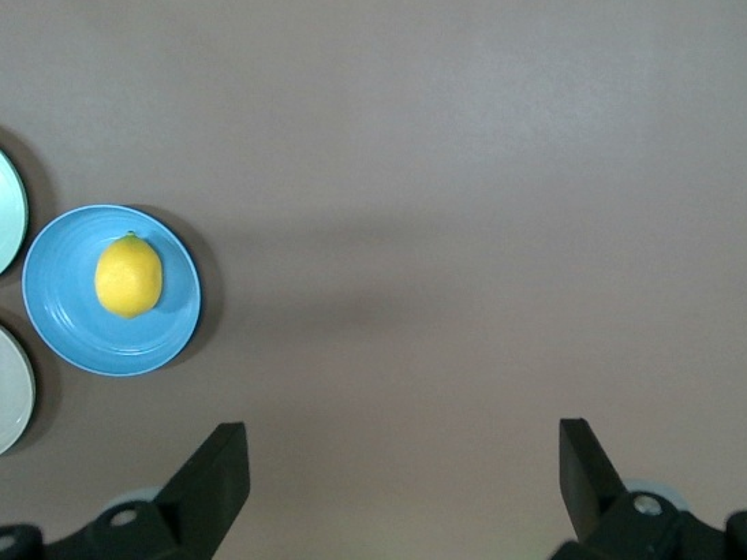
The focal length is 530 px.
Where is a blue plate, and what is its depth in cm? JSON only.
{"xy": [96, 340], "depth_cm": 61.2}
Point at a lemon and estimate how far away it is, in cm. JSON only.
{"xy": [129, 276], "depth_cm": 54.7}
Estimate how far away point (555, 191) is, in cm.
59.4
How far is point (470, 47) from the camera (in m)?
0.571
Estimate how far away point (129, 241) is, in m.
0.566
